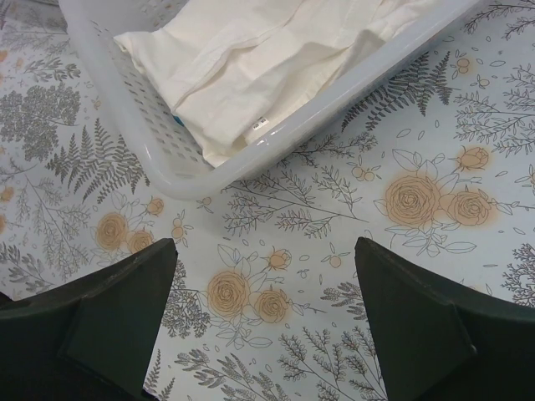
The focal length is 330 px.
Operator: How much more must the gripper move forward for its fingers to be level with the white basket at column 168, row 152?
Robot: 92 mm
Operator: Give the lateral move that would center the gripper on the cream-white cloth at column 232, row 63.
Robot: left: 28 mm
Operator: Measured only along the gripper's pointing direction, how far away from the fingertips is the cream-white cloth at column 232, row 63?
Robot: 177 mm
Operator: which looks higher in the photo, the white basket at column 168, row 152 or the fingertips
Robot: the white basket at column 168, row 152
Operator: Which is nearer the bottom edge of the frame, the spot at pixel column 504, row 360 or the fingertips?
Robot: the spot at pixel column 504, row 360
